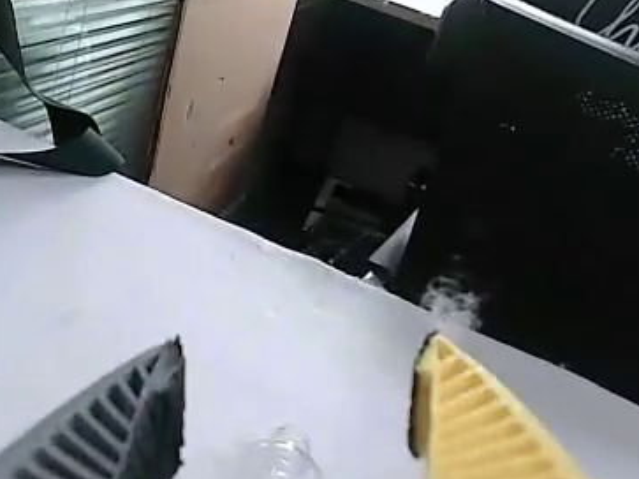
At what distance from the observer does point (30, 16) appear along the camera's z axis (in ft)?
2.540

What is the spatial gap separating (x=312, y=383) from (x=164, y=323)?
85mm

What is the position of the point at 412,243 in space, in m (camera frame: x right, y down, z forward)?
(0.080, 0.003, 0.694)

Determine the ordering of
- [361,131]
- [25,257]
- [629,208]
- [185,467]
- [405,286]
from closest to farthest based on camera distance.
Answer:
[185,467]
[25,257]
[629,208]
[405,286]
[361,131]

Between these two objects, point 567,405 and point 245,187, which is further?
point 245,187

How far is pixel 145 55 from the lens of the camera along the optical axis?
39.08 inches

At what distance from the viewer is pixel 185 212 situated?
537 millimetres

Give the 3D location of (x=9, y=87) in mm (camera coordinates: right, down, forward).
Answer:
(-317, -156, 785)

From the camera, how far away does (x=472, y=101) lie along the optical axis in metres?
0.574

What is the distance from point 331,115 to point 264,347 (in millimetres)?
1508

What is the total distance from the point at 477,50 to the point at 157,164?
2.108ft

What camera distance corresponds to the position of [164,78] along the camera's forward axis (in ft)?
3.378

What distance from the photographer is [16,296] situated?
0.408 m

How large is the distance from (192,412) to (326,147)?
1.590 meters

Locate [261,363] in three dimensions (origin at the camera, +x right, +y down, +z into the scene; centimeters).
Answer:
(-3.1, 6.6, 42.7)

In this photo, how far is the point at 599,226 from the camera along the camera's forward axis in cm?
58.1

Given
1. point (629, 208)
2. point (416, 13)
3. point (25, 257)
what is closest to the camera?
point (25, 257)

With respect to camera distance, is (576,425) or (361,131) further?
(361,131)

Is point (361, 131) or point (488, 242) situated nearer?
point (488, 242)

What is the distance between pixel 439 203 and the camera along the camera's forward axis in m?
0.647

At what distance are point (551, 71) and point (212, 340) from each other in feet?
0.918

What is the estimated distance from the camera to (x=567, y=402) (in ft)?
1.597

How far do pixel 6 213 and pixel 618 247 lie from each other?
415 millimetres
